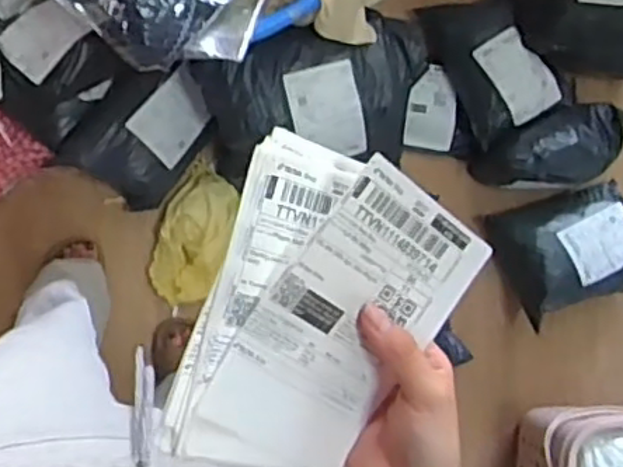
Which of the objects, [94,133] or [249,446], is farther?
[94,133]

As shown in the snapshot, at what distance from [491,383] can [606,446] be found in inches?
10.01

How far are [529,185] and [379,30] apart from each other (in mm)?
382

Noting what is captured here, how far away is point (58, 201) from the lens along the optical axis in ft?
4.06

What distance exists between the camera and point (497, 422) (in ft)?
4.53

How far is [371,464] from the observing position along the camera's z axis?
42.1 cm

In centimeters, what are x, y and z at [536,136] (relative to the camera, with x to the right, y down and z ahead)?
(37.5, -16.1, 131.8)

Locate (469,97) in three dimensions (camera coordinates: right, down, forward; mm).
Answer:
(268, -232, 1342)

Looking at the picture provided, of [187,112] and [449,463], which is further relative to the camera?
[187,112]

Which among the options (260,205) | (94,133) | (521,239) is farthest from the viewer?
(521,239)

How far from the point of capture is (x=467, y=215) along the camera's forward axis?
4.774 ft

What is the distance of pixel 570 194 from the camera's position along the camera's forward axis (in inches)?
54.40

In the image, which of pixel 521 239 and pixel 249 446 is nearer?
pixel 249 446

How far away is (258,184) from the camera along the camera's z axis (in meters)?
0.38

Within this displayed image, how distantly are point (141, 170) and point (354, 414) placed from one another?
85.8cm

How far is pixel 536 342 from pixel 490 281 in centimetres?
12.8

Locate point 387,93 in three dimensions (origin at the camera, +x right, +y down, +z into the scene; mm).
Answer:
(112, -205, 1149)

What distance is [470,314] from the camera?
1.41 m

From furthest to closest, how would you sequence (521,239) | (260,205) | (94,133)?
(521,239)
(94,133)
(260,205)

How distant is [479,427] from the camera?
1389 millimetres

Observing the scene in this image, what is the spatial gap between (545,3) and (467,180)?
32.5 centimetres

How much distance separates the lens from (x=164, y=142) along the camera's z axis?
46.66 inches

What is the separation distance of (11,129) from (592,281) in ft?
3.19
